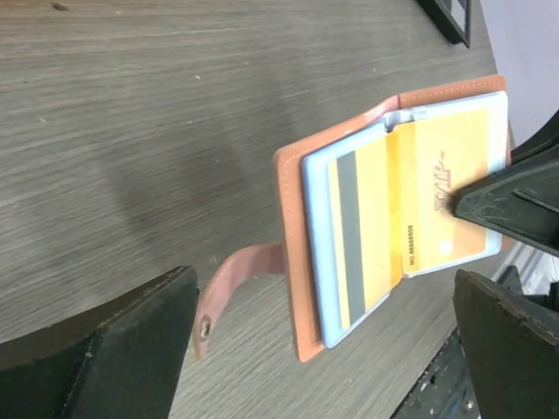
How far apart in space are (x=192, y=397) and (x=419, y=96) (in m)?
0.203

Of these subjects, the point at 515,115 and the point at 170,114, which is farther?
the point at 515,115

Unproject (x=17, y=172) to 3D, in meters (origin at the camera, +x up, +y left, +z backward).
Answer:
(0.016, 0.116, -0.211)

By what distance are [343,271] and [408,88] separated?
1.106 ft

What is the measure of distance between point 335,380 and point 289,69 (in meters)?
0.241

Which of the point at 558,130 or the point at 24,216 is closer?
the point at 24,216

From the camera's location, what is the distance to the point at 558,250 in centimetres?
22.9

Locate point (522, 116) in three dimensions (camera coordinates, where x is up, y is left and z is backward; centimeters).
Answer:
(15.7, -40.7, -69.2)

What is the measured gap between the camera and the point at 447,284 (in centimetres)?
46.6

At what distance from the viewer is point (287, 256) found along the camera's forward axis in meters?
0.175

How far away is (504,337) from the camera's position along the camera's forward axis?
99 mm

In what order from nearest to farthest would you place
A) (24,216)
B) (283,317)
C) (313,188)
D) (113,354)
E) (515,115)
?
(113,354), (313,188), (24,216), (283,317), (515,115)

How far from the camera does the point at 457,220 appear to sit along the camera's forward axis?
231 millimetres

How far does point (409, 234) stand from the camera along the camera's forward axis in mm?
226

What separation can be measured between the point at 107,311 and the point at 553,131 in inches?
9.92

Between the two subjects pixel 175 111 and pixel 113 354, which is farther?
pixel 175 111

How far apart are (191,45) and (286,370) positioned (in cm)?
22.1

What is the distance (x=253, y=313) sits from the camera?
0.286 m

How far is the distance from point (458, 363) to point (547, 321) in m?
0.418

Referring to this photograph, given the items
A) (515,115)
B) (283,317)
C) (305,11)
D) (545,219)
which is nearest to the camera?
(545,219)

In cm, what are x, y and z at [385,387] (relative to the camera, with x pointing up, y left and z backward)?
(-15.4, -9.2, -36.6)

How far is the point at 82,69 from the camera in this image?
0.237 m

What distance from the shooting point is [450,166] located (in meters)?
0.219
